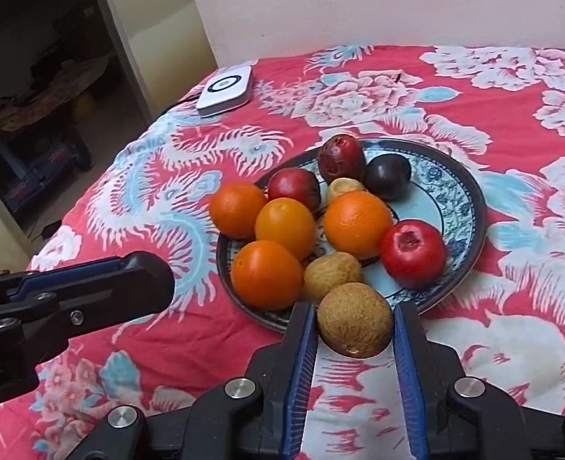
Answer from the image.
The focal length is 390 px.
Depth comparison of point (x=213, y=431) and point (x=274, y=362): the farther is point (x=274, y=362).
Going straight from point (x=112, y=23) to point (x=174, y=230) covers 1.403 meters.
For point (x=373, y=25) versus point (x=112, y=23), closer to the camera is point (x=373, y=25).
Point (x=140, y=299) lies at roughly 0.142 meters from the camera.
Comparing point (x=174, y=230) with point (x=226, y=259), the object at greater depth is point (x=174, y=230).
